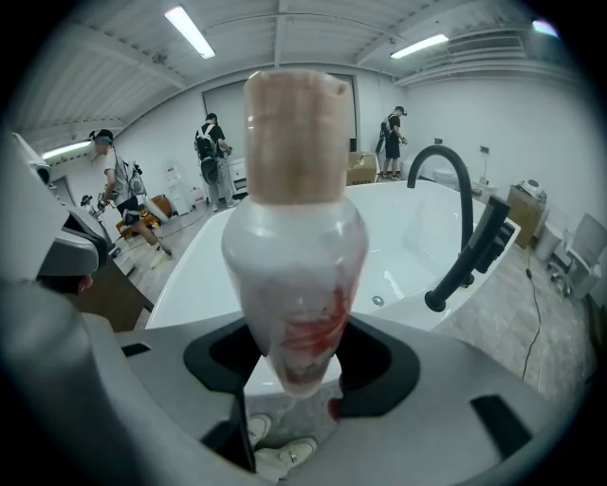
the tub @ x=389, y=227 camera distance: 0.92 m
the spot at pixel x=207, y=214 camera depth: 2.57 m
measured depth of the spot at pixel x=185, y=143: 2.37 m
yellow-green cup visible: no
